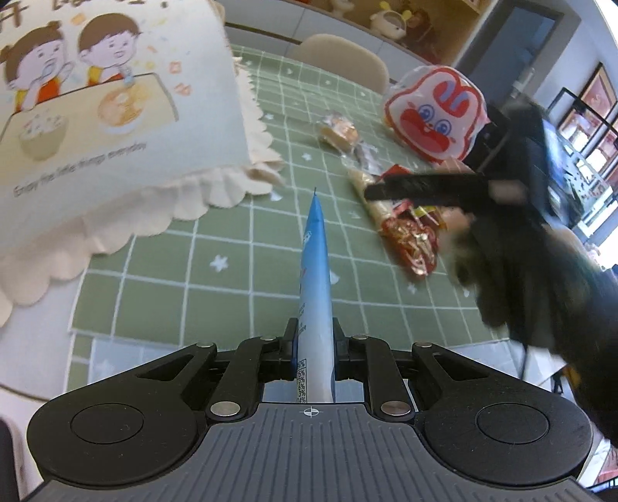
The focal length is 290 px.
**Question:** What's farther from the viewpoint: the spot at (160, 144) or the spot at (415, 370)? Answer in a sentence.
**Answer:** My answer is the spot at (160, 144).

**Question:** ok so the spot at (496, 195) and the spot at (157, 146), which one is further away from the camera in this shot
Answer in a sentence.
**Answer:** That would be the spot at (157, 146).

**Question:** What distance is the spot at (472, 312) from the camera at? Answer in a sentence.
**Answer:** It's 321 millimetres away.

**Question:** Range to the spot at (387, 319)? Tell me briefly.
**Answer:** About 259 millimetres.

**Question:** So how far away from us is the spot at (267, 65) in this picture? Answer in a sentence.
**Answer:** It's 565 millimetres away.

